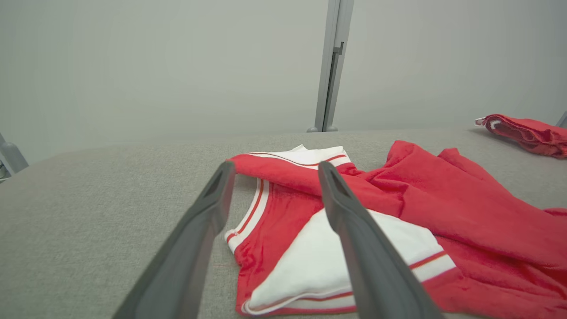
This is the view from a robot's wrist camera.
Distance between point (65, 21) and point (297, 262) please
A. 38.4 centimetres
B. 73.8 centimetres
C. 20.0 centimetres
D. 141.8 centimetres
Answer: B
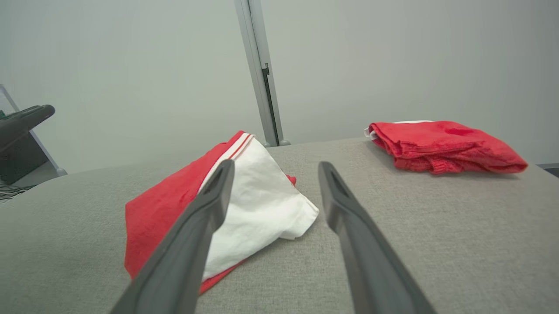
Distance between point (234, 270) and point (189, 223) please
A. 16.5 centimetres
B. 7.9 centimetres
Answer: A
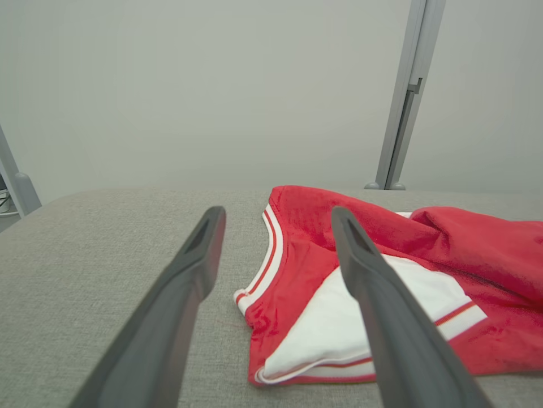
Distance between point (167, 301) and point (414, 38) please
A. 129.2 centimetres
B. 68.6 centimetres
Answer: B
